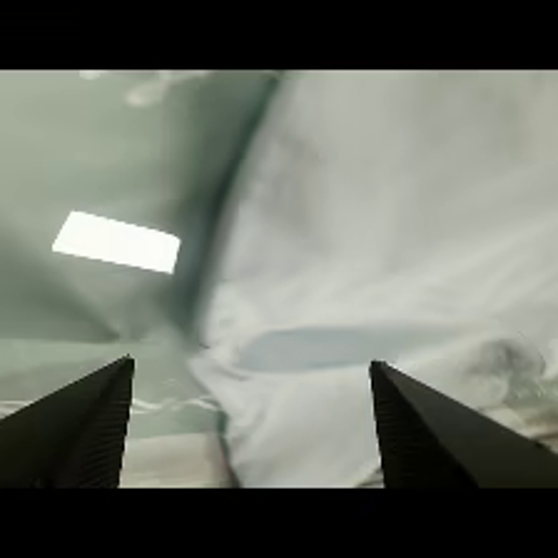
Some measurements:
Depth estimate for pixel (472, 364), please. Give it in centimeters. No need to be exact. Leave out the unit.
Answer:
34
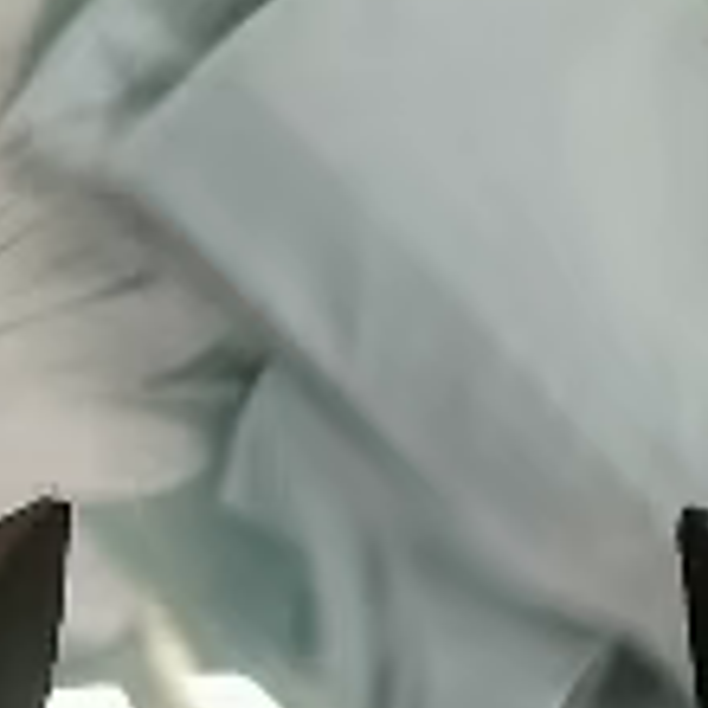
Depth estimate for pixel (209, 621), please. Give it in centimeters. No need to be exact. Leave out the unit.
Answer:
25
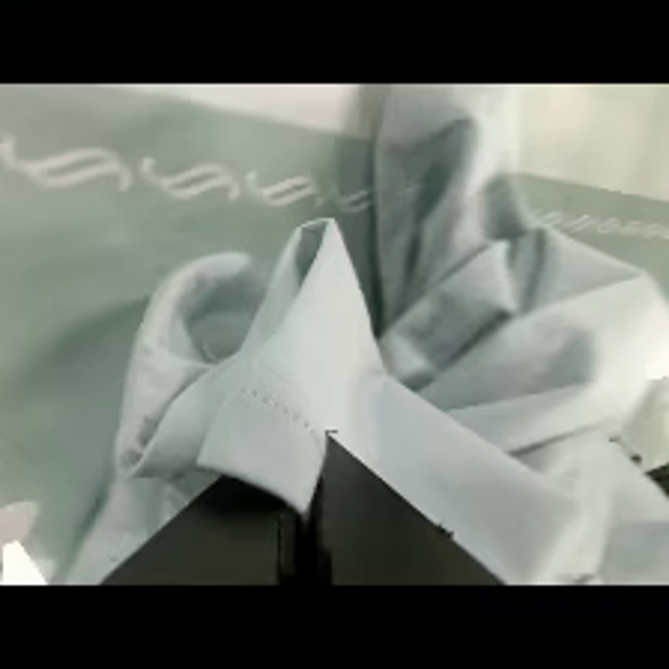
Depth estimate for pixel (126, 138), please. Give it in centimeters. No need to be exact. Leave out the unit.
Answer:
18
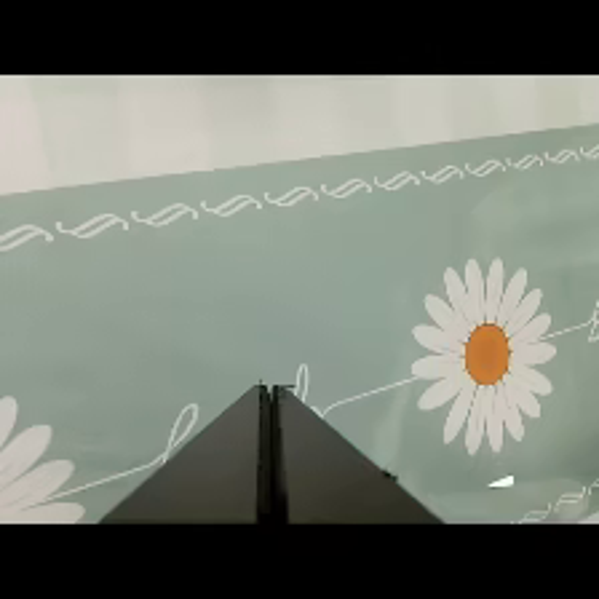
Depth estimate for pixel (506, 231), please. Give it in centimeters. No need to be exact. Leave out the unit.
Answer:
41
